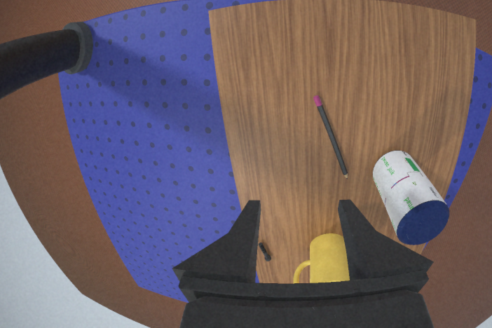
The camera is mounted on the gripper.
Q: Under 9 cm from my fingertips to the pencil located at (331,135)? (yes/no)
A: No.
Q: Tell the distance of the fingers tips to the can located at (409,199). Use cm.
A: 14.9 cm.
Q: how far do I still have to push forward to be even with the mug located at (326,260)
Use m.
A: 0.112 m.
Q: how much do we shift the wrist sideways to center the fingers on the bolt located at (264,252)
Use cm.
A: Left: 4.2 cm.
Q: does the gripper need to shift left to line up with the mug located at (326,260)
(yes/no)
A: No.
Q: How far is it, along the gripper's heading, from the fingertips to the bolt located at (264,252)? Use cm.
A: 16.7 cm.
